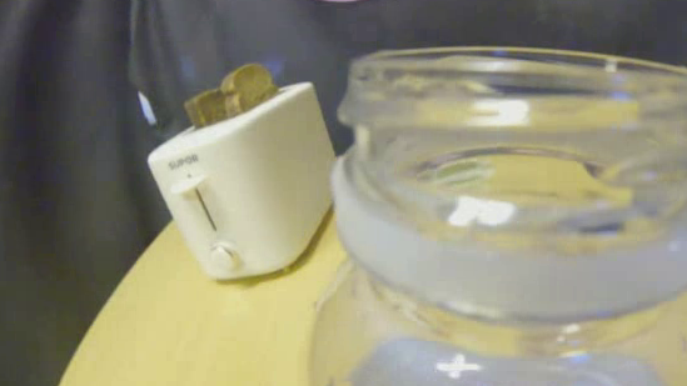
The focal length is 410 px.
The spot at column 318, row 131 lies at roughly 0.483 m from the camera.
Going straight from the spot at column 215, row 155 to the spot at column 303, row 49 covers 0.462 m.
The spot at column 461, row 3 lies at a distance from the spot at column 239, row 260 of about 0.580 m.
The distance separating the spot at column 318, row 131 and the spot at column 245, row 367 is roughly 0.302 m.
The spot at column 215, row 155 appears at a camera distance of 0.341 m.
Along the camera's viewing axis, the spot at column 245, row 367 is 0.292 m out.
